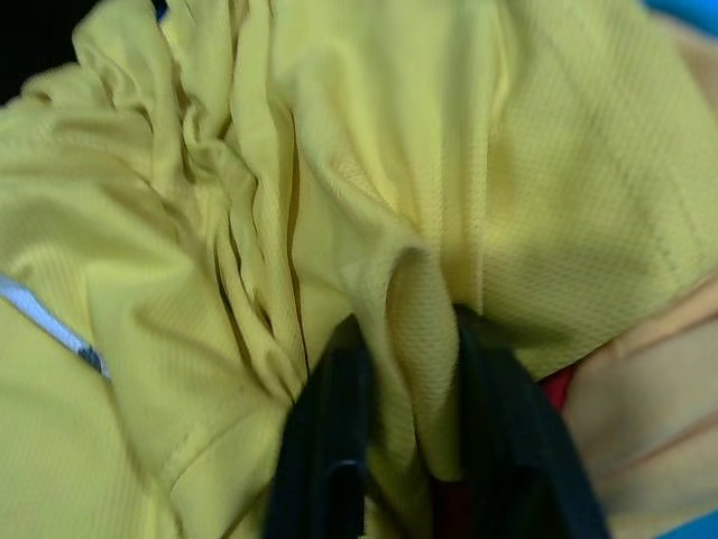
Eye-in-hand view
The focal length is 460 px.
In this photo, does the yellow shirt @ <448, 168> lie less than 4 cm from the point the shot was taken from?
No.

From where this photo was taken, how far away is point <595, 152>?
8.1 cm.

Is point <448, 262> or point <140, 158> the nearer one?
Point <448, 262>.

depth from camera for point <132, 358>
9.6 cm.

